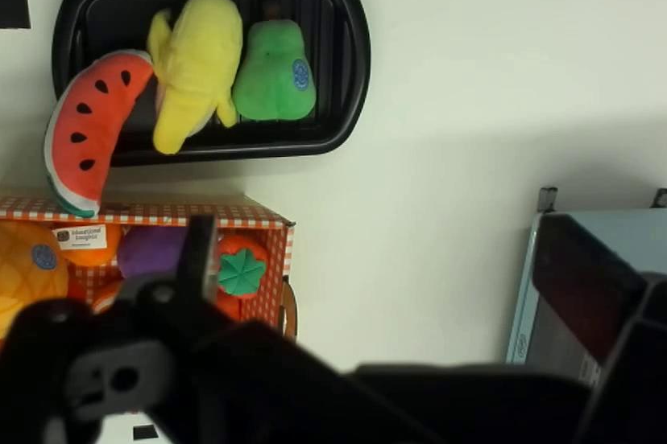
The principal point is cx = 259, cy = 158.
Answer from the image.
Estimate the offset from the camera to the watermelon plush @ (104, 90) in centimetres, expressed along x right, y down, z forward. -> (-11.1, -4.8, 42.6)
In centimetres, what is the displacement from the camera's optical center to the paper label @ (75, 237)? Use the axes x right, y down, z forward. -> (-14.5, 6.4, 46.7)
